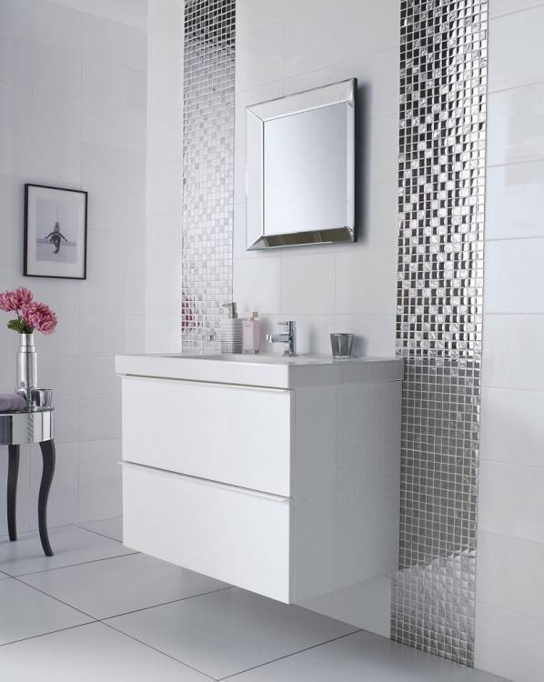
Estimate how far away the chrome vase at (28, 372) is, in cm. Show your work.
Edge pixels: (28, 333), (28, 403)
True size: about 31.2 cm
Apparent size = 403 - 333 = 70 px
Focal length: about 780 px
Depth = focal length * true size / apparent size = 780 * 31.2 / 70 = 347.7 cm
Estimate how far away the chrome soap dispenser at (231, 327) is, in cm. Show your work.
Edge pixels: (231, 301), (231, 353)
True size: about 20.1 cm
Apparent size = 353 - 301 = 52 px
Depth = focal length * true size / apparent size = 780 * 20.1 / 52 = 301.5 cm
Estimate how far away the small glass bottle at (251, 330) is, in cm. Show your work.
Edge pixels: (251, 312), (252, 353)
True size: about 15.8 cm
Apparent size = sqrt((252 - 251)^2 + (353 - 312)^2) = 41 px
Depth = focal length * true size / apparent size = 780 * 15.8 / 41 = 300.6 cm
